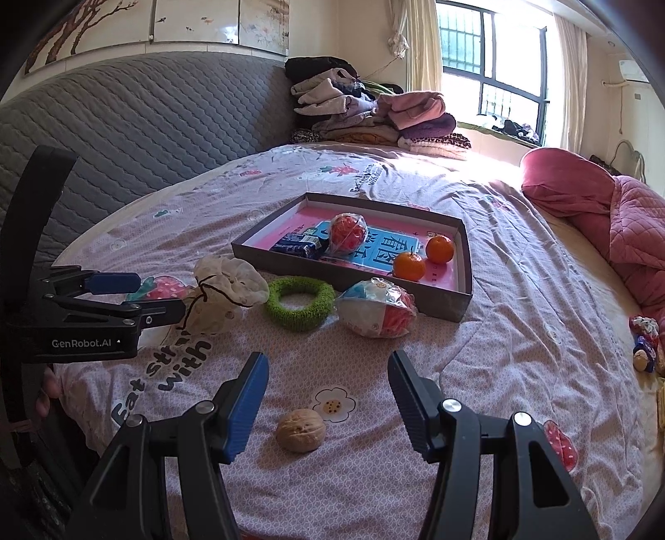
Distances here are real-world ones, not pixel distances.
- What's the spatial distance between point <121, 296> and point <297, 330>?
- 258 millimetres
- What distance separates point <386, 212> from the camera?
- 430 millimetres
- Given point <427, 158> and point <121, 296>, return the one farther from the camera.
- point <427, 158>
- is the camera less than 350 millimetres away from point <386, 398>
True or false?
- true
